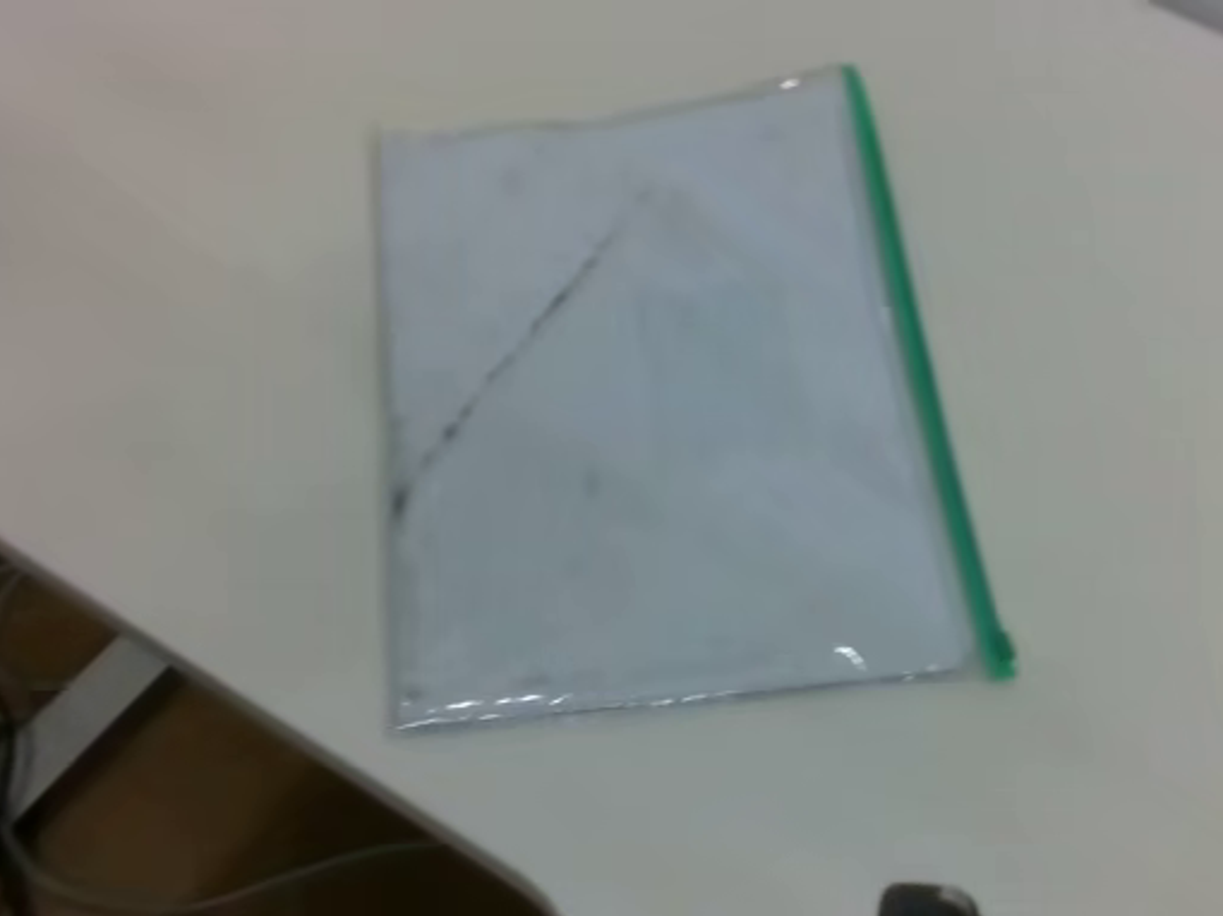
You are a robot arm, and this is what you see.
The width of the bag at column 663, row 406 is 226 mm.
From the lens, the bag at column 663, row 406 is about 600 mm away.
